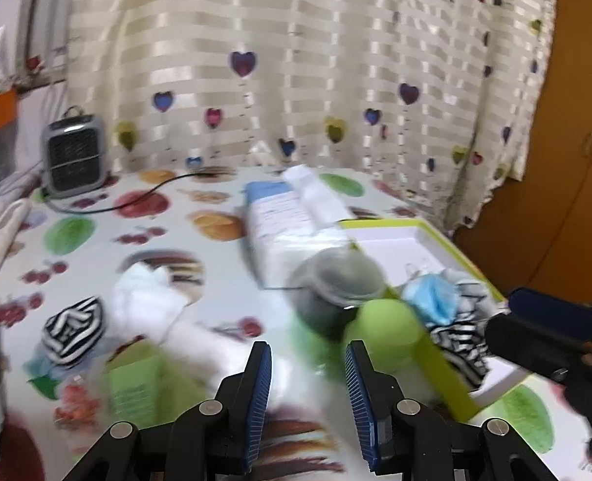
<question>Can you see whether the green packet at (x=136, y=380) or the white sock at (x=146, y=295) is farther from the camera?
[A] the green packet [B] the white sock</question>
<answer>[B]</answer>
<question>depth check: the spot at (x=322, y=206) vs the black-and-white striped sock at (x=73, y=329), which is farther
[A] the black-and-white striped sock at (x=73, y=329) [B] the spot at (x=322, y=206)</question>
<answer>[B]</answer>
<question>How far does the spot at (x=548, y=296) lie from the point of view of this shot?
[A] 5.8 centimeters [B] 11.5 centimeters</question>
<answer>[B]</answer>
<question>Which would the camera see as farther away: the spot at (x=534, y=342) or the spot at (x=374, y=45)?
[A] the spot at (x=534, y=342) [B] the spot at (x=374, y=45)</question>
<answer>[B]</answer>
